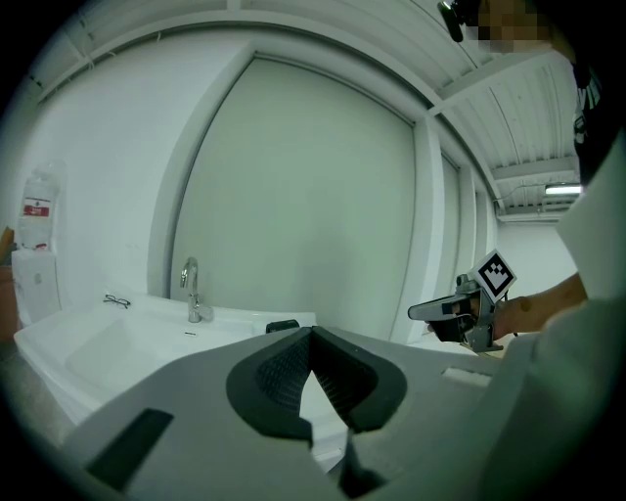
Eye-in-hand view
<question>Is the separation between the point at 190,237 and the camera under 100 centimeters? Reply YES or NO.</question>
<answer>YES</answer>
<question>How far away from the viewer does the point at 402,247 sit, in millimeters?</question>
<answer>1051 millimeters</answer>
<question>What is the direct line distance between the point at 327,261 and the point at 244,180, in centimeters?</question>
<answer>63.2 centimeters</answer>
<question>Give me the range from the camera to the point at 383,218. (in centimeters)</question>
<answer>97.0 centimeters</answer>
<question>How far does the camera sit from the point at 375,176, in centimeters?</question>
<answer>93.4 centimeters</answer>
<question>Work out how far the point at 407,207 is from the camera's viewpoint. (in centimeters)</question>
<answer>105.6 centimeters</answer>
